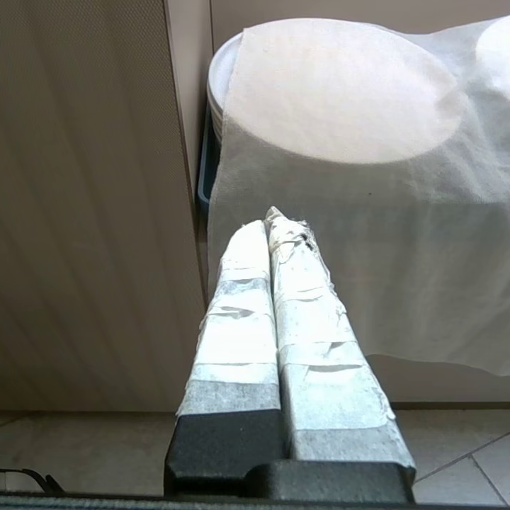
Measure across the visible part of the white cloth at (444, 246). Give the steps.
Actual size ≈ 38.5 cm
Edge pixels: (444, 30), (444, 363)
Size in the image = 363 − 30 = 333 px
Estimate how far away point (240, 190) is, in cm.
37.3
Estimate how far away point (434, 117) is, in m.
0.392
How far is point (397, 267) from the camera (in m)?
0.415
